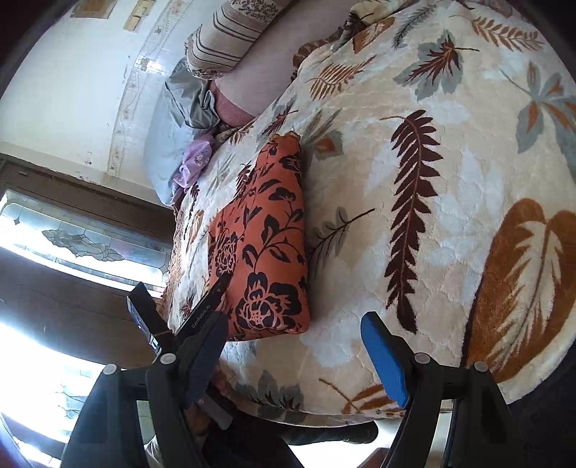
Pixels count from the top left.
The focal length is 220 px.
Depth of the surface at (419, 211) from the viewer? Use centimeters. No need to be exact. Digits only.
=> 17
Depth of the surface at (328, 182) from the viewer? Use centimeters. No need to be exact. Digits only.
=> 27
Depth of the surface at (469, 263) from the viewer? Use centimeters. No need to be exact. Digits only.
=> 13
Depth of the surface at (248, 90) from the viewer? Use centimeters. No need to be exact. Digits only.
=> 53
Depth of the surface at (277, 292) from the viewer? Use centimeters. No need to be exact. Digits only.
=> 19
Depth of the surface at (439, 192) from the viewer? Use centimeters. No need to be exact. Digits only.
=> 16
